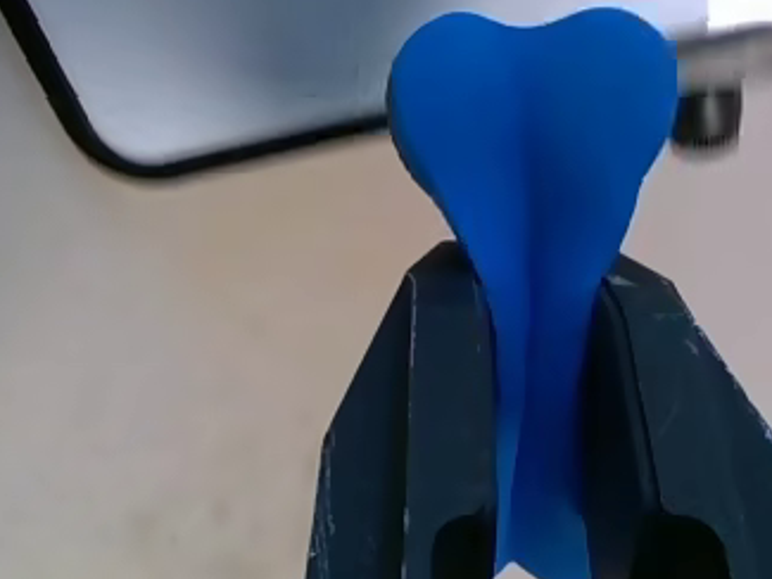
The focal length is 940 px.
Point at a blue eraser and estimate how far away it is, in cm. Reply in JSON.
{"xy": [533, 129], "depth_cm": 10.5}
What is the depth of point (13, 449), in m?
0.16
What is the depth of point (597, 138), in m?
0.10
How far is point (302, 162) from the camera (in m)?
0.19
